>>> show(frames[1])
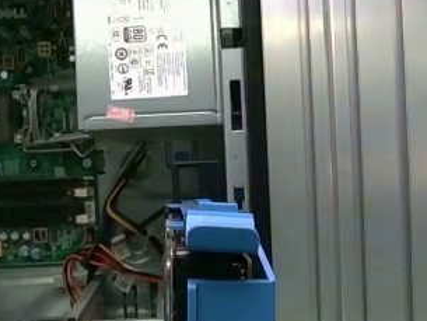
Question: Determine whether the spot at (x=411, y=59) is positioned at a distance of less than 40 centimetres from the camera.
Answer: No.

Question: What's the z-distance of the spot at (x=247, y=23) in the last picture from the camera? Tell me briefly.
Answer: Around 29.8 centimetres.

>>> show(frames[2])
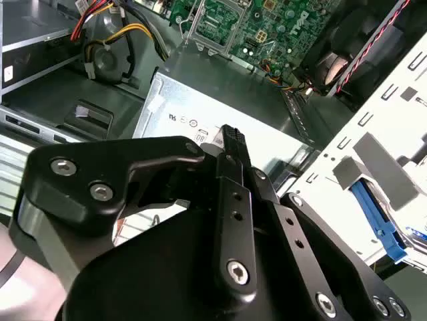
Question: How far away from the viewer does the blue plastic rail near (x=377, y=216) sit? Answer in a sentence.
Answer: The blue plastic rail near (x=377, y=216) sits about 32.2 centimetres away.

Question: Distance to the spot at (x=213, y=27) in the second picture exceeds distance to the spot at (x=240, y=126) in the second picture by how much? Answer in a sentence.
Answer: It's 8.4 centimetres deeper.

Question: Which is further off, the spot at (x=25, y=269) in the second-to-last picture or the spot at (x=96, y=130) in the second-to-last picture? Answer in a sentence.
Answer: The spot at (x=25, y=269) in the second-to-last picture is the more distant one.

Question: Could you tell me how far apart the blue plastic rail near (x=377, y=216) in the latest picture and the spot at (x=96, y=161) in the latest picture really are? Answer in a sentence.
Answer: That's roughly 34.7 centimetres.

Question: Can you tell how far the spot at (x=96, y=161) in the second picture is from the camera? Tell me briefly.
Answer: Depth: 8.1 centimetres.

